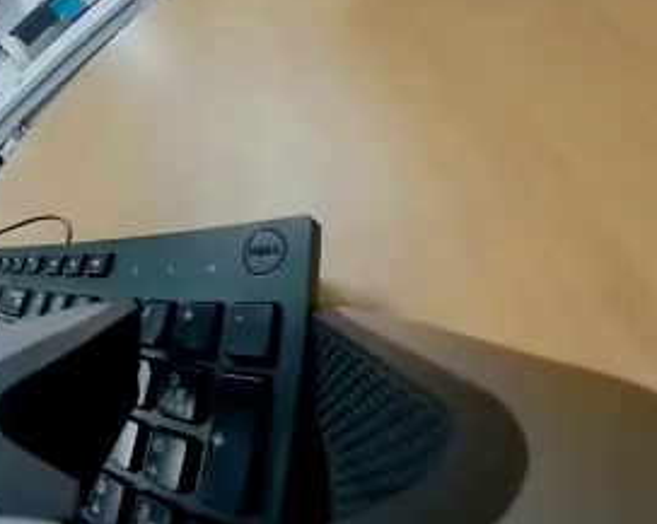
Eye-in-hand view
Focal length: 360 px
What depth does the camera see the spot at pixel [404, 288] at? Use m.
0.121 metres
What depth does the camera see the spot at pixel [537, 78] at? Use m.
0.130 metres
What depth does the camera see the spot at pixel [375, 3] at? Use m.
0.201 metres
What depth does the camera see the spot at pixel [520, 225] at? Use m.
0.114 metres
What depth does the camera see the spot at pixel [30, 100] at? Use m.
0.805 metres
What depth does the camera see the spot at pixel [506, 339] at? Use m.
0.103 metres
